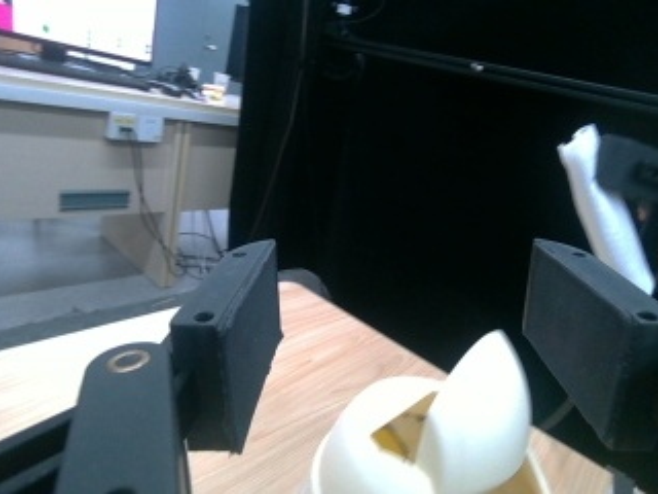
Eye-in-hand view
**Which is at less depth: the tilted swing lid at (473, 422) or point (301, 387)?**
tilted swing lid at (473, 422)

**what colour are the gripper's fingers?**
dark grey, almost black

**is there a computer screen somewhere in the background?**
yes, part of a lit screen shows at the top left.

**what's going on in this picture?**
a gripper is open above a cream container with a tilted lid by a wood-grain tabletop, with a dark curtain-like backdrop and an office desk behind.

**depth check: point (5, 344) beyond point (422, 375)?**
yes

